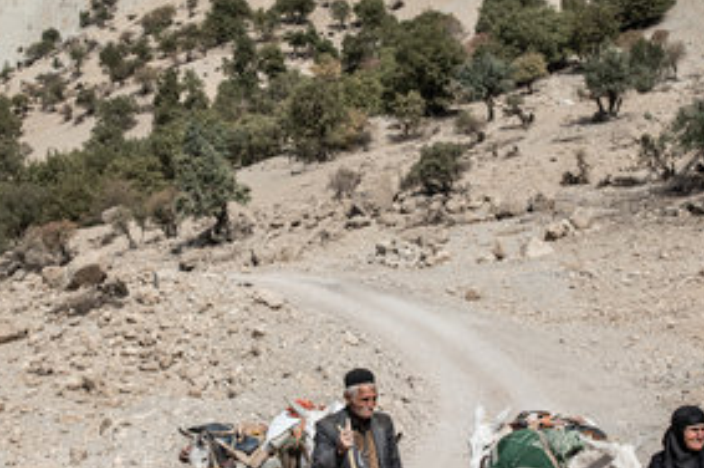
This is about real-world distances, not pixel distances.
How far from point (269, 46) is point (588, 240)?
171 feet

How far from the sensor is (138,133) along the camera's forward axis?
6701 cm

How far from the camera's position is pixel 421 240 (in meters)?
28.9

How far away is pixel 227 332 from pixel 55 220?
84.2 feet

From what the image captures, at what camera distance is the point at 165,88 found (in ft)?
224

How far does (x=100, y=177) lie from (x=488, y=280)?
1196 inches

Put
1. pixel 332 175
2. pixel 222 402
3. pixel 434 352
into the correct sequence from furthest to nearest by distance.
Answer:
pixel 332 175, pixel 434 352, pixel 222 402

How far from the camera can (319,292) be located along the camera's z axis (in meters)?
23.8

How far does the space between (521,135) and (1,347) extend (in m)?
27.1

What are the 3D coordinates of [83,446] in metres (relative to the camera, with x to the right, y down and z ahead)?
(-3.98, 3.15, 13.05)

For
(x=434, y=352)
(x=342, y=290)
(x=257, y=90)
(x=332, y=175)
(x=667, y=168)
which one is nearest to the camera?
(x=434, y=352)

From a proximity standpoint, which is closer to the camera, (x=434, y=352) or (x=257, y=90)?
(x=434, y=352)

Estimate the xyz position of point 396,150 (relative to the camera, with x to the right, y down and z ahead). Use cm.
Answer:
(202, -385, 4239)

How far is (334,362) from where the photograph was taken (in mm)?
17042

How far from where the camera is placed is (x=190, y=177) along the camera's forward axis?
3410 cm

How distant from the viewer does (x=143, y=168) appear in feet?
153

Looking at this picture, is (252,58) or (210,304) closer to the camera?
(210,304)

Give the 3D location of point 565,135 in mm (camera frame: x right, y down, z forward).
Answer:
(8706, -3999, 37831)

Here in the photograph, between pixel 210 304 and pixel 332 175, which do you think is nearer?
pixel 210 304

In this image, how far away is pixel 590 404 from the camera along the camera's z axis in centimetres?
1564

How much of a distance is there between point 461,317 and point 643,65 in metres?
24.8

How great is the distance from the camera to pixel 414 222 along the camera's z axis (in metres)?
31.6

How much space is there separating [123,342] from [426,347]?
20.4 feet
